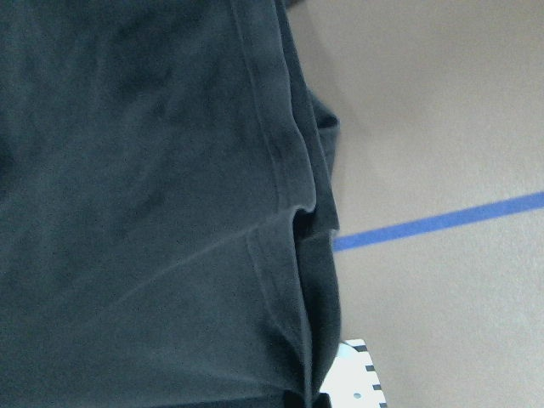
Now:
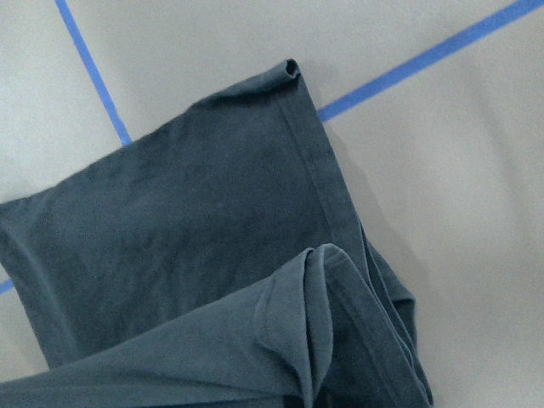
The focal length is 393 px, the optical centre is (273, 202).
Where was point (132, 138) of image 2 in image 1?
out of view
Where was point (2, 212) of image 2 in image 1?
out of view
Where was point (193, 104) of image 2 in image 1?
out of view
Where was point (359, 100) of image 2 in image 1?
out of view
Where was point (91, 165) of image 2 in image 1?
out of view
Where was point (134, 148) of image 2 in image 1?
out of view
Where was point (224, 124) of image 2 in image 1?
out of view
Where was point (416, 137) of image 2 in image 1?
out of view
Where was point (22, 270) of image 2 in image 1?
out of view
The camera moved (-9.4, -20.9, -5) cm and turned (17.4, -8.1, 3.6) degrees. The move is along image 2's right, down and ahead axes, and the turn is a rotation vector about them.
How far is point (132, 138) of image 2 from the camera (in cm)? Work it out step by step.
In image 1: out of view, so can't triangulate
Estimated depth ≈ 33.4 cm
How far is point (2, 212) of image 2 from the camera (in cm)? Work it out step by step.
In image 1: out of view, so can't triangulate
Estimated depth ≈ 36.9 cm
